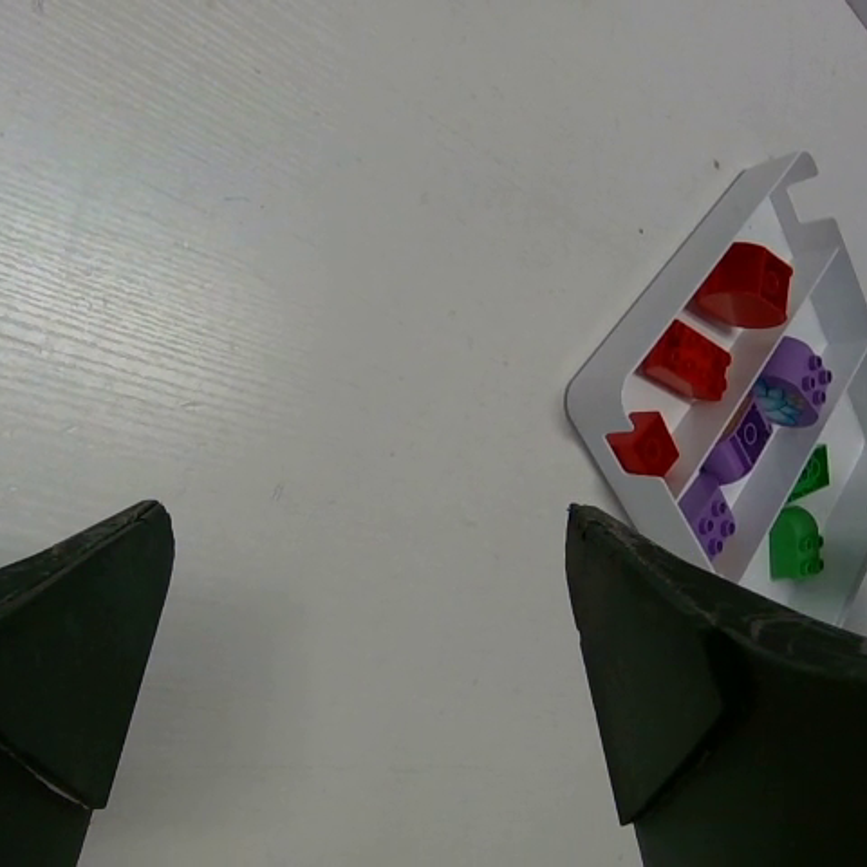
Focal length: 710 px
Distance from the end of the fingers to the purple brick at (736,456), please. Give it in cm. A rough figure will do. 36 centimetres
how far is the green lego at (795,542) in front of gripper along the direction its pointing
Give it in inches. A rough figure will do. 7 inches
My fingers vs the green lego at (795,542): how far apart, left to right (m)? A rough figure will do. right: 0.28 metres
